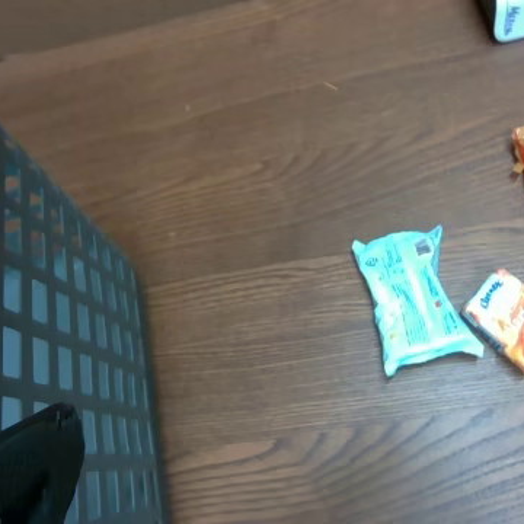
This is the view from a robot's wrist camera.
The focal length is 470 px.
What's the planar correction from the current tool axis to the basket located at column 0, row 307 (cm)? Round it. 16 left and 5 down
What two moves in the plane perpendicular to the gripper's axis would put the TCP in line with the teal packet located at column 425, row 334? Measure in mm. 83 right and 153 down
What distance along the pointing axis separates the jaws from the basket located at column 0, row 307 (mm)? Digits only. 132
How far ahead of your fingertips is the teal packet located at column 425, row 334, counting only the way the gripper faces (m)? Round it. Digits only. 0.25
